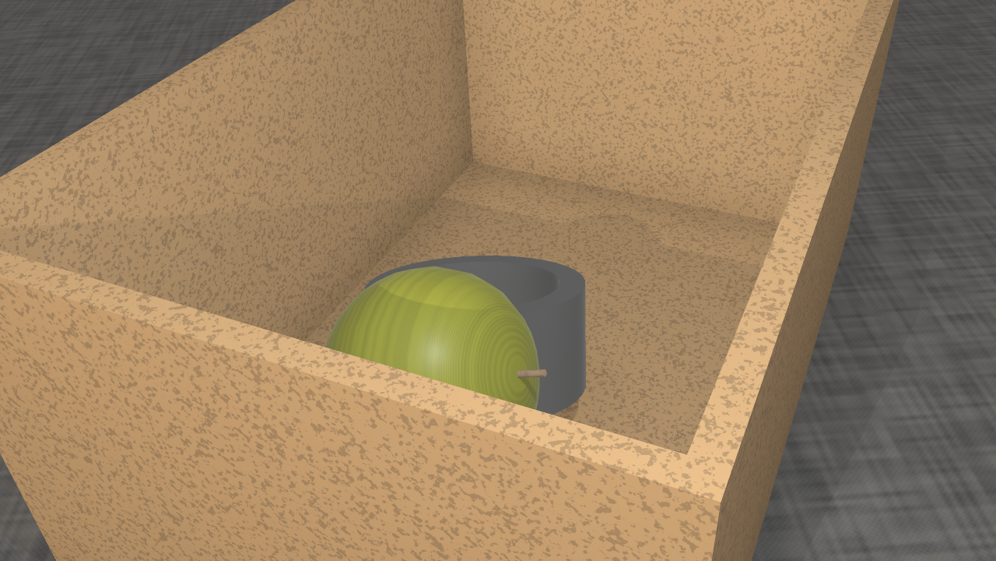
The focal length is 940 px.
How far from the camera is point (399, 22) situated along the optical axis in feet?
1.702

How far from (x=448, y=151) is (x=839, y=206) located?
0.936 ft

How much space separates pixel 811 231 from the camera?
27.5 centimetres

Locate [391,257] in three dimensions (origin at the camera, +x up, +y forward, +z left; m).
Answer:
(0.014, 0.563, 0.064)

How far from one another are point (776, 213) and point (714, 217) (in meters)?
0.037

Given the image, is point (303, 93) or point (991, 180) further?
point (991, 180)

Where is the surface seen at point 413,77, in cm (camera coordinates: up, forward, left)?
(11.9, 54.7, 4.9)

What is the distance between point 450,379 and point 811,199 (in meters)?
0.126

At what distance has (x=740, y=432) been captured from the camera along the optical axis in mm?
213

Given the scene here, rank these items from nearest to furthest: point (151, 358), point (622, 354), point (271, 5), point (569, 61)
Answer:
1. point (151, 358)
2. point (622, 354)
3. point (569, 61)
4. point (271, 5)

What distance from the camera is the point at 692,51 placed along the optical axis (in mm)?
537

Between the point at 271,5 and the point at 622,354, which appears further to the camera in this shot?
the point at 271,5

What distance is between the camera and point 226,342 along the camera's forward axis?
24.5 centimetres

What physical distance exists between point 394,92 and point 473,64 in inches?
3.65

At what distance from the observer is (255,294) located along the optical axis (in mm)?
453

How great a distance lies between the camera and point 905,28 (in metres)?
0.813

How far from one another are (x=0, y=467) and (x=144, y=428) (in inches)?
8.08

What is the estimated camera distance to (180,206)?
39.1cm

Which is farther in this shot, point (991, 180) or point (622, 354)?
point (991, 180)

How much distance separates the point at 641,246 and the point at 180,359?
354 mm

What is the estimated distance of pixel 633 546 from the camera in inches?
8.59

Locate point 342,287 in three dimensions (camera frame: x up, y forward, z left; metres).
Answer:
(-0.004, 0.527, 0.088)

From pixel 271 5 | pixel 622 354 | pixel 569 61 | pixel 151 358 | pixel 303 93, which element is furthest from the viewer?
pixel 271 5
